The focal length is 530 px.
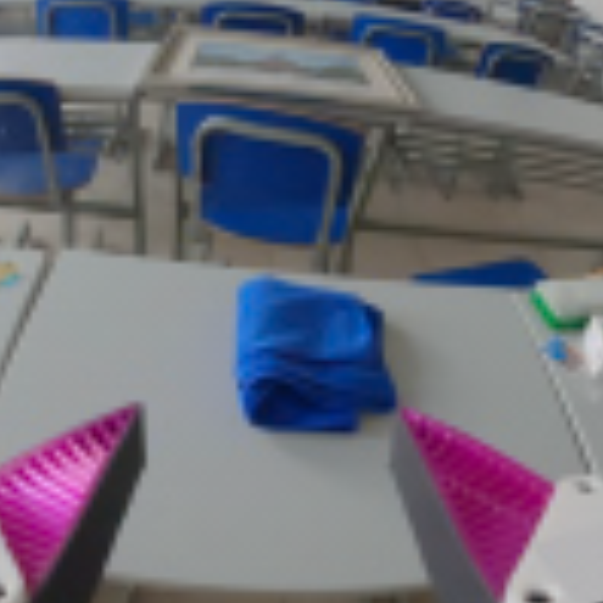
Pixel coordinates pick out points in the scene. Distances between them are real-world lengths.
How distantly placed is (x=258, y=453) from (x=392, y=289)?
0.977ft

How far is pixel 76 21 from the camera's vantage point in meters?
1.756

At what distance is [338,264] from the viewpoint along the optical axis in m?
1.843

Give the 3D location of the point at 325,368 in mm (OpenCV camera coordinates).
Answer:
(24, 66, 516)

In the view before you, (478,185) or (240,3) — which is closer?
(240,3)

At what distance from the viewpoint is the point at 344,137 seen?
3.239 feet

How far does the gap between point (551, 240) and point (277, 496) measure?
199.6cm

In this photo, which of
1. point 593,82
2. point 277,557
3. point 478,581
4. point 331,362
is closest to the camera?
point 478,581

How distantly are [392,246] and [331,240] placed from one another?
40.59 inches

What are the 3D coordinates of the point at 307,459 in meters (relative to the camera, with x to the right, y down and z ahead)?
(0.007, 0.146, 0.476)

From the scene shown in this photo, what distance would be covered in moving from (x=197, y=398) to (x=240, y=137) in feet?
2.163

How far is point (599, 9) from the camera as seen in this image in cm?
442.7

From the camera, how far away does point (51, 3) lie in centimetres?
169.2

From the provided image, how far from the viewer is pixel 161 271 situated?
0.637 metres

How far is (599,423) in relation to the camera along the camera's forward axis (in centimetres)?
54.1

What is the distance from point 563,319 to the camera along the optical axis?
648 mm

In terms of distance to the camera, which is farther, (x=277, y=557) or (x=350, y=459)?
(x=350, y=459)

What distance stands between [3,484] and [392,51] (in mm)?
2136

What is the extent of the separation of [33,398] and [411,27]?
6.522 feet

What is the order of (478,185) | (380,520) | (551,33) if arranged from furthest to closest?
(551,33)
(478,185)
(380,520)

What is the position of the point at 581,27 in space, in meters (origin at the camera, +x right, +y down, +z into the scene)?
(2.478, -2.234, 3.683)

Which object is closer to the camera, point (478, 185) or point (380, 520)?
point (380, 520)

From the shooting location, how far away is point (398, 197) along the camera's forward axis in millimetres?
2471
